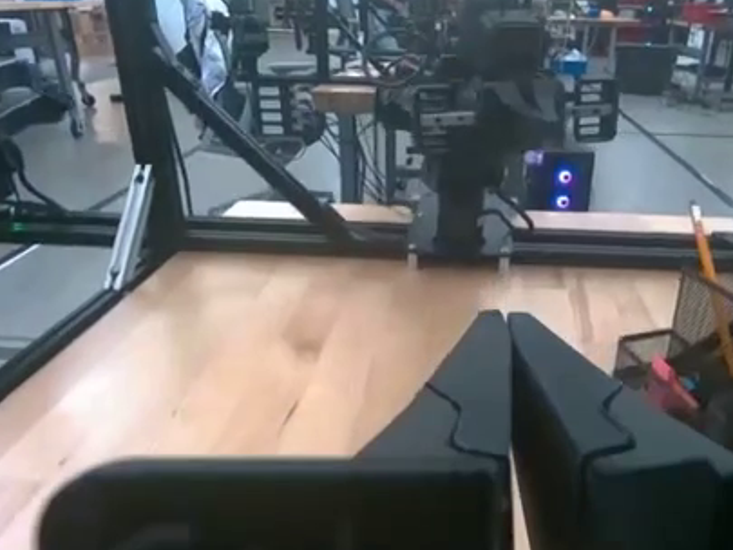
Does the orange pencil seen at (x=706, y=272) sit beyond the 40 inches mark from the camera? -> Nope.
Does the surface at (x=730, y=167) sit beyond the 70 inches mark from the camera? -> Yep.
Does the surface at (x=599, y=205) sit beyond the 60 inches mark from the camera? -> Yep.
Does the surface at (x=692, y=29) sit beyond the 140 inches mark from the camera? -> Yep.
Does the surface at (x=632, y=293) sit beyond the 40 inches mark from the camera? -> Nope.
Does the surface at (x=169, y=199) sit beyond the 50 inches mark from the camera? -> Nope.
